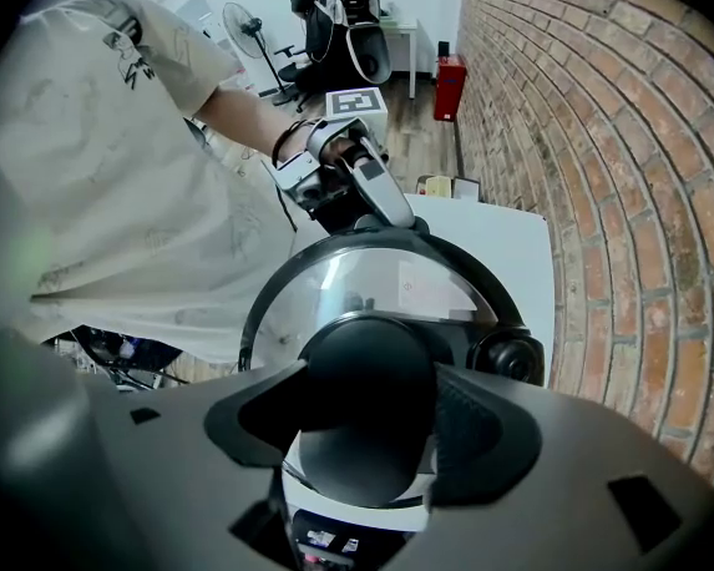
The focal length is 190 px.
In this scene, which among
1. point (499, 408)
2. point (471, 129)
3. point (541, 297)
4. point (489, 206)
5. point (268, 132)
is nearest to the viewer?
point (499, 408)

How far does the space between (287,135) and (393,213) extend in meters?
0.18

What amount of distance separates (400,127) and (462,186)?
1169mm

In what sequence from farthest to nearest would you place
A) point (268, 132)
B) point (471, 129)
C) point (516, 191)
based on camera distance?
point (471, 129), point (516, 191), point (268, 132)

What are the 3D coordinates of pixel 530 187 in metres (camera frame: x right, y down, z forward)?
(0.516, -0.288, 0.391)

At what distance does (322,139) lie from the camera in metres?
0.15

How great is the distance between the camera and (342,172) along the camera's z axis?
175 millimetres

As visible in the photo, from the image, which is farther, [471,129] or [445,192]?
[471,129]

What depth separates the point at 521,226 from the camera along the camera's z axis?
12.84 inches

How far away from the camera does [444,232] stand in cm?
35.8

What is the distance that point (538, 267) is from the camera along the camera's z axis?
0.31 meters

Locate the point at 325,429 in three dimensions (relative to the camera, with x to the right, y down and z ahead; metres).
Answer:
(-0.019, 0.085, 0.097)

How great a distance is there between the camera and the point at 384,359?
98mm

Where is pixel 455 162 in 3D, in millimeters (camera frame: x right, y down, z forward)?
(761, -954, 1184)

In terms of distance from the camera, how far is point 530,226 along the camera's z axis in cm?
32.2

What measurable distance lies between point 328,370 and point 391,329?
0.138 ft

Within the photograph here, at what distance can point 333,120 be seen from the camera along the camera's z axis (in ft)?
0.48

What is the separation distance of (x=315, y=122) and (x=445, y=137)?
5.611 ft

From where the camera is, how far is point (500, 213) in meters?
0.34

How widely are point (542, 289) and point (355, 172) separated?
437 millimetres

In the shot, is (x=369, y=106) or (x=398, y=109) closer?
(x=369, y=106)

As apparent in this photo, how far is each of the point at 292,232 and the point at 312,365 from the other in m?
0.40
